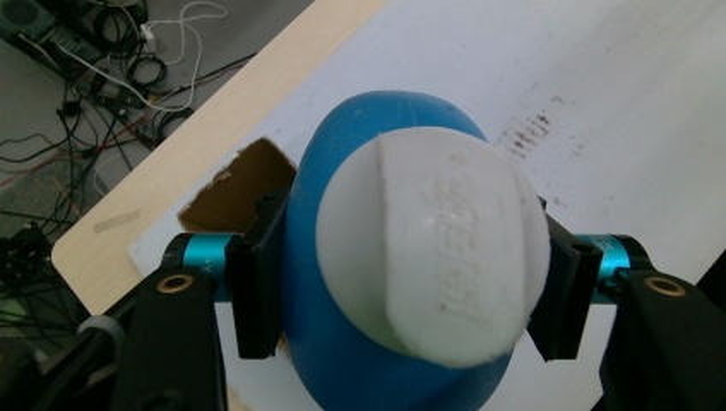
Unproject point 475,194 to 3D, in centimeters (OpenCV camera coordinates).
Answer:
(1.9, -0.2, 6.3)

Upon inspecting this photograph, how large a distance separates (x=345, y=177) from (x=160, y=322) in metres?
0.041

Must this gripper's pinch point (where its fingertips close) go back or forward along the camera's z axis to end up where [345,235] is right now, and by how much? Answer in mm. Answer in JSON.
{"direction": "back", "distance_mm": 46}

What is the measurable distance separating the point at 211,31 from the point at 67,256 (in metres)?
1.113

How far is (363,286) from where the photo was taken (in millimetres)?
63

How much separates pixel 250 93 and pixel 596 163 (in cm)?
45.5

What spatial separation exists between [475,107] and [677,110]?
0.238 metres

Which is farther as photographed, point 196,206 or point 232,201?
point 232,201

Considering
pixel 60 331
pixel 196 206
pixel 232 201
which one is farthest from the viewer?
pixel 60 331

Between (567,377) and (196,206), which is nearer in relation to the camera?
(196,206)

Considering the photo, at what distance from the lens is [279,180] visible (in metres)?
0.382

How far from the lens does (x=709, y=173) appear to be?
42.3cm

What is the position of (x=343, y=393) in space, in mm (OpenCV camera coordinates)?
(-4, 42, 82)

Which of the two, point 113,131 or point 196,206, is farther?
point 113,131

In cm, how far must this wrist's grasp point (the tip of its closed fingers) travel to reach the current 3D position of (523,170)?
38.0

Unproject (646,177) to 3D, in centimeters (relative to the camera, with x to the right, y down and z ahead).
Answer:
(32.9, -3.3, 42.9)

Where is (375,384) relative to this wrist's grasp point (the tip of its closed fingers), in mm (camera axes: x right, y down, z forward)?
(-7, 31, -35)

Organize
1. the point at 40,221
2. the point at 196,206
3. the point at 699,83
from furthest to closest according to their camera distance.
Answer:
the point at 40,221
the point at 699,83
the point at 196,206

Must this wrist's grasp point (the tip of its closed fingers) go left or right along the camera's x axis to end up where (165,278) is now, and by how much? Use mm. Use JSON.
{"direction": "left", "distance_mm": 48}

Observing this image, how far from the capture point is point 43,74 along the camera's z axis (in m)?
1.352

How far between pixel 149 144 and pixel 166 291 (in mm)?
1401

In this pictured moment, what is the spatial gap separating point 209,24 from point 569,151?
4.447 feet

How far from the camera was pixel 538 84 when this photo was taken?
46.6cm

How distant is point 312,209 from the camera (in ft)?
0.276

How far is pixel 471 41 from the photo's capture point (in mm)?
487

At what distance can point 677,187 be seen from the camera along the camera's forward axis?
0.423 m

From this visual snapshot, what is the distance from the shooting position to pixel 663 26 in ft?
1.534
